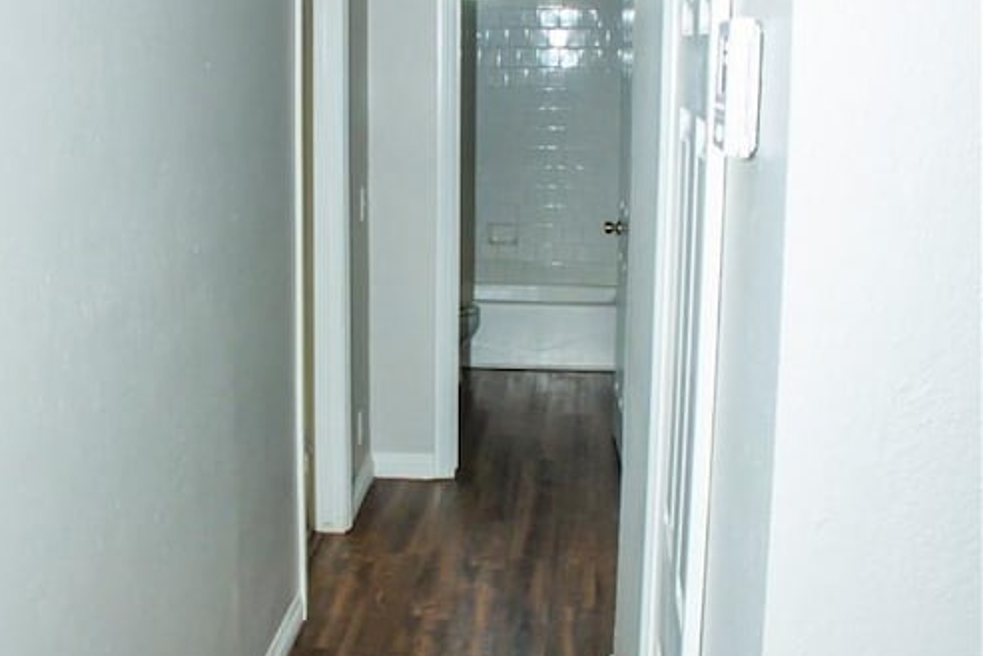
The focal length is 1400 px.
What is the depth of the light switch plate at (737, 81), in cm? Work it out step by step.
Opposite edges: (740, 17), (734, 160)
Actual size ≈ 11.6 cm
Size in the image = sqrt((740 - 734)^2 + (160 - 17)^2) = 143 px
Distance = focal length * actual size / size in the image = 1400 * 11.6 / 143 = 113.6 cm
